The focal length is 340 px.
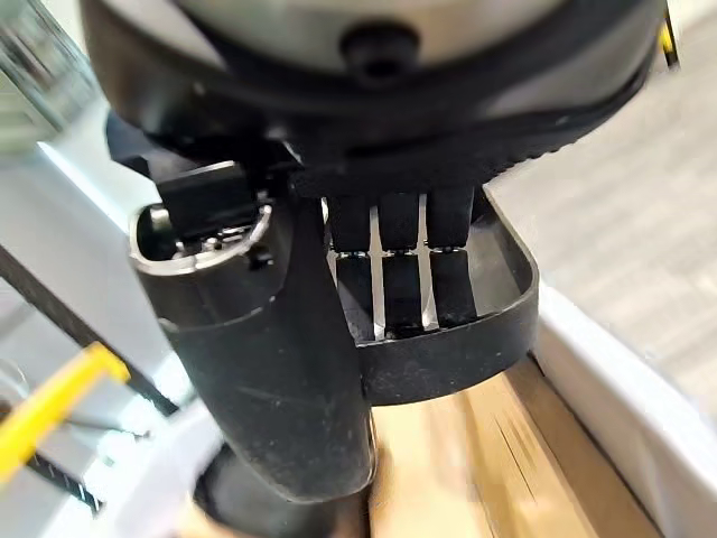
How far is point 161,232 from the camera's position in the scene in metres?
0.066

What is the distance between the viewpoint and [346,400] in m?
0.083

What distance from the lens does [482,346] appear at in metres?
0.098

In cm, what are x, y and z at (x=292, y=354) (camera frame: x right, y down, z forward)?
(-1.4, 1.6, 7.1)

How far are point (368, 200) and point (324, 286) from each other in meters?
0.043

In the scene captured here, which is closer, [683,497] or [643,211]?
[683,497]

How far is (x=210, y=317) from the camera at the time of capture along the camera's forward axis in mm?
64

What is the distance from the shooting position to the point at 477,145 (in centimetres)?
6.0

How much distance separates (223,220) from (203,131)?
0.016 meters

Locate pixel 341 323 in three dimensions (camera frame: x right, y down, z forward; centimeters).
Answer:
(-0.4, 1.1, 8.1)

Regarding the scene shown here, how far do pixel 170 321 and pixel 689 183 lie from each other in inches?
52.30

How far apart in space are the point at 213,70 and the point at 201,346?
0.158 feet

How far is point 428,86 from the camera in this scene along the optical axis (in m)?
0.050

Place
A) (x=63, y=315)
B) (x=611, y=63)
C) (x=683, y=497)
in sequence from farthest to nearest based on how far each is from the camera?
(x=63, y=315)
(x=683, y=497)
(x=611, y=63)

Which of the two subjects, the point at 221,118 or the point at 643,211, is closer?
the point at 221,118

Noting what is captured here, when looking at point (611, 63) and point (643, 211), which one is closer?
point (611, 63)

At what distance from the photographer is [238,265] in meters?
0.061

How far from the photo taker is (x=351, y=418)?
0.085m

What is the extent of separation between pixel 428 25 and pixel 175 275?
5.4 cm

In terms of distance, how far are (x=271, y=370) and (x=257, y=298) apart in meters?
0.017

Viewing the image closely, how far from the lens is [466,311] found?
0.110 m

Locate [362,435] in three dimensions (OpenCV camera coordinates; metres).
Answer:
(0.001, 0.042, 0.091)

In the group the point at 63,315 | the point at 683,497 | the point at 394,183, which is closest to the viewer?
the point at 394,183
